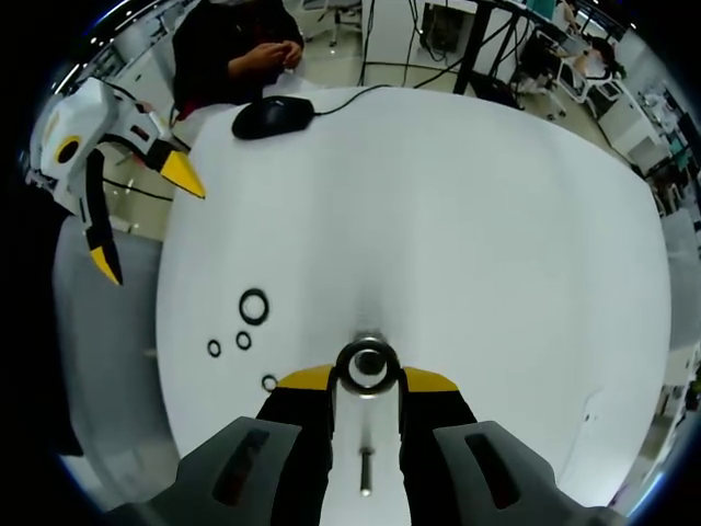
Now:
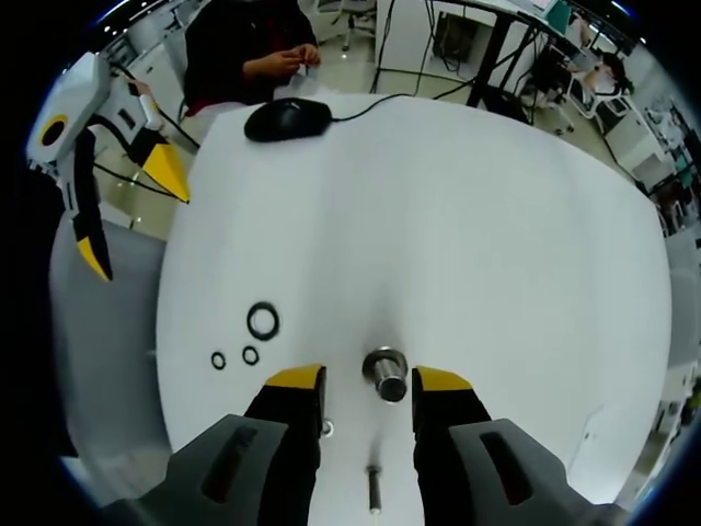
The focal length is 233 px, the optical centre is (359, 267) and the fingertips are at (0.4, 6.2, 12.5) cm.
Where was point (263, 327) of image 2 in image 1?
[254, 312]
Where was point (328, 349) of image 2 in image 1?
[318, 336]
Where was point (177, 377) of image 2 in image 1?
[178, 368]
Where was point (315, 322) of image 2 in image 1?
[305, 308]
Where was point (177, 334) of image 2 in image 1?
[176, 327]
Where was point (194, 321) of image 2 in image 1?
[191, 312]
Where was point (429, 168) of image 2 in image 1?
[412, 155]
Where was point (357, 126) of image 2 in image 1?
[341, 119]
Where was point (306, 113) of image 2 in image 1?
[289, 109]
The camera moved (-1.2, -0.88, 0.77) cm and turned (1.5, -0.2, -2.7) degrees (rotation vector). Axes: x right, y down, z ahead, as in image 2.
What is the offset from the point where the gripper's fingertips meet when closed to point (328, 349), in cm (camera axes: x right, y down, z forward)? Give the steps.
In image 1: (318, 336)
Lens distortion: small
Corrected for the turn = (318, 336) rotated by (-1.5, 0.2, 2.7) degrees = (315, 341)
Disparity in x = 315 − 328 = -13 px
Pixels from centre = 315 − 359 = -44 px
Depth = (focal length × move right − pixels from centre × move ahead) / disparity = (233 × (-1.2) − (-44) × 0.77) / (-13) = (-279.6 − (-33.88)) / (-13) = -245.72 / (-13) = 18.9 cm
Right of the camera ≈ -2.7 cm
Down from the camera ≈ 6.9 cm
From the fingertips = (right, down, depth) − fingertips = (-2.7, 6.9, 18.9) − (0.4, 6.2, 12.5) = (-3.1, 0.7, 6.4) cm
Would the fingertips close on that exact spot? no
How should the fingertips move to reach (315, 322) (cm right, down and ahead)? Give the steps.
In image 1: (305, 308)
Lens distortion: too large to triangulate
Estimated depth ≈ 19.4 cm
Right of the camera = (x − centre x) × depth / focal length = (315 − 359) × 19.4 / 233 = -3.7 cm
Down from the camera = (y − centre y) × depth / focal length = (322 − 267) × 19.4 / 233 = 4.6 cm
From the fingertips = (right, down, depth) − fingertips = (-3.7, 4.6, 19.4) − (0.4, 6.2, 12.5) = (-4.1, -1.6, 6.9) cm
Would the fingertips close on that exact spot? no
